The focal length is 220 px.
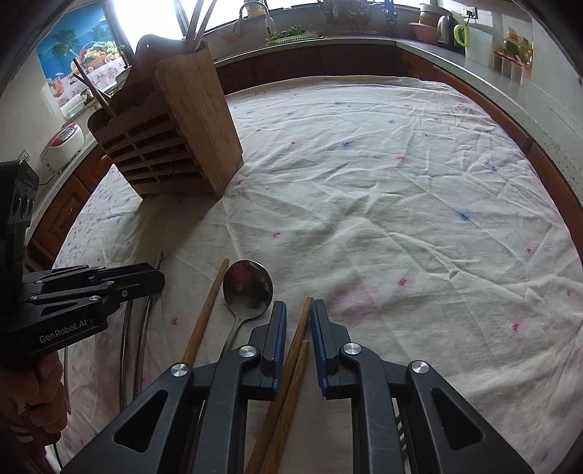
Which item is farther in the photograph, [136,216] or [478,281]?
[136,216]

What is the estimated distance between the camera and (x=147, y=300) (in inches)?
5.94

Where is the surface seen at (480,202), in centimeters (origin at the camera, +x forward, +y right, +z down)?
(14.1, 15.8, -4.0)

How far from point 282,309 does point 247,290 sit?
2.7cm

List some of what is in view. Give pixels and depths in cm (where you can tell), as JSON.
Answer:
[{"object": "rice cooker", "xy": [61, 140]}, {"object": "single wooden chopstick", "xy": [205, 313], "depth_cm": 13.6}, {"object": "spoon", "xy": [247, 287], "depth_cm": 12.7}, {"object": "kettle", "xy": [446, 28]}]

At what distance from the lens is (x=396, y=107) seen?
0.248 meters

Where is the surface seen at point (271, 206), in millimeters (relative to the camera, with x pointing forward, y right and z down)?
(179, -20, -35)

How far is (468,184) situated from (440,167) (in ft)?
0.105

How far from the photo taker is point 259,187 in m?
0.195

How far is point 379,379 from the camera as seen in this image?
0.199ft

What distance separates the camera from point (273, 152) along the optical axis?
0.728ft

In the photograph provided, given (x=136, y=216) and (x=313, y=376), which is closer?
(x=313, y=376)

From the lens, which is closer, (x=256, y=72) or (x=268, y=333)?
(x=268, y=333)

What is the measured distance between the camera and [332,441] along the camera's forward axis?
0.275 feet

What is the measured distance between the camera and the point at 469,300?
10.6 cm

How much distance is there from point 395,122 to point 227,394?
296 millimetres

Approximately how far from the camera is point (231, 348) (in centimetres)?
12.2

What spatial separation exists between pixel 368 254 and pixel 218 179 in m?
0.147
